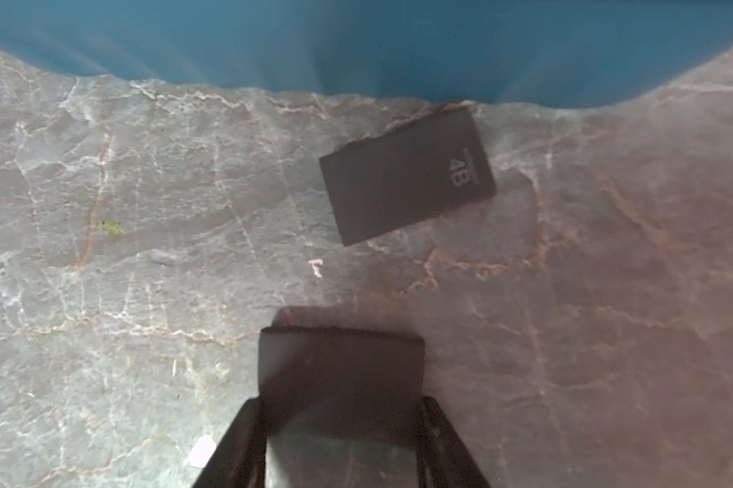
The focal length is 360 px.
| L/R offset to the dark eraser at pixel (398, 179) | Right 15 mm. |
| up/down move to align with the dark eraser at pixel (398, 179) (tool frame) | Up 54 mm. |
